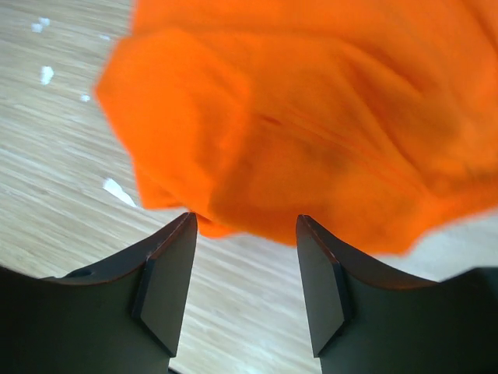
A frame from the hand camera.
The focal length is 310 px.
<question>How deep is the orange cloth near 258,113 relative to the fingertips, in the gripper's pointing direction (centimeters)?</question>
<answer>5 cm</answer>
